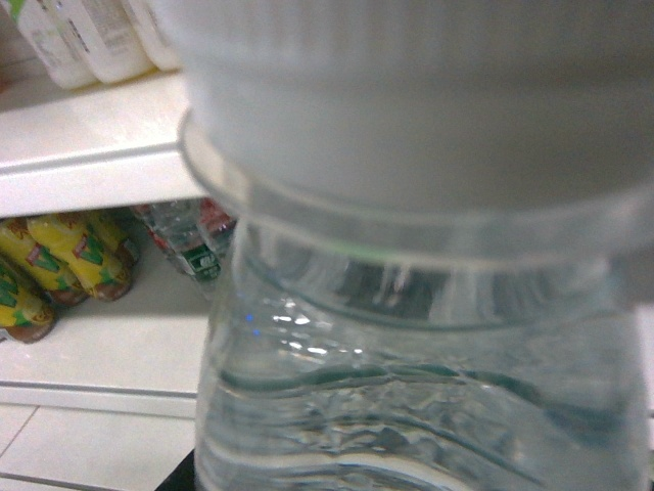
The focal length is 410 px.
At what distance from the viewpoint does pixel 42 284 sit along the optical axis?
616 millimetres

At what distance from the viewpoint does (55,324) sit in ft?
2.06

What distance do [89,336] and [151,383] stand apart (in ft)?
0.55

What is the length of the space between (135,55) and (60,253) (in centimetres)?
33.8

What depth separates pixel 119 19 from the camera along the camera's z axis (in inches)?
13.55

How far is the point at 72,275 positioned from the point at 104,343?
0.14 meters

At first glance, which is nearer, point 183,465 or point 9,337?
point 183,465

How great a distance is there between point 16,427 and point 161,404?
290mm

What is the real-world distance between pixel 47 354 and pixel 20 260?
141 mm

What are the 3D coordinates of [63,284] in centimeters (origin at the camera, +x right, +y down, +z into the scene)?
(-41.9, 4.5, 62.5)

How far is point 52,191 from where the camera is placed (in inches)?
9.67

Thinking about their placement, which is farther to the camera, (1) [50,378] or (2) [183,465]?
(1) [50,378]

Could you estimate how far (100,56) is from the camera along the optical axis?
14.38 inches

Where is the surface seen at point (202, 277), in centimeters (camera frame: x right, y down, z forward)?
(-16.7, 2.8, 51.7)

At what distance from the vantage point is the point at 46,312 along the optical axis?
0.62m

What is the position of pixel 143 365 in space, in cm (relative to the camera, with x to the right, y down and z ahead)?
(-24.8, 14.2, 52.5)

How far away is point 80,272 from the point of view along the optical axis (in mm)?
592

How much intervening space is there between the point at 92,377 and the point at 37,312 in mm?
163

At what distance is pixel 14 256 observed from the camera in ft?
1.88

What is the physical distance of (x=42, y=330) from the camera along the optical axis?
23.94 inches
